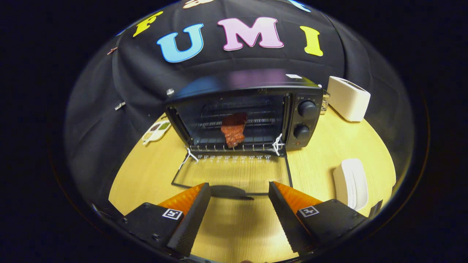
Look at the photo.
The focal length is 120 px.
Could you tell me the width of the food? About 53 mm.
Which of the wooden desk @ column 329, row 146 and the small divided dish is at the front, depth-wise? The wooden desk.
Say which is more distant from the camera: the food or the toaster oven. The toaster oven.
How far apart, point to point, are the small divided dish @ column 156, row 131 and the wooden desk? About 682 mm.
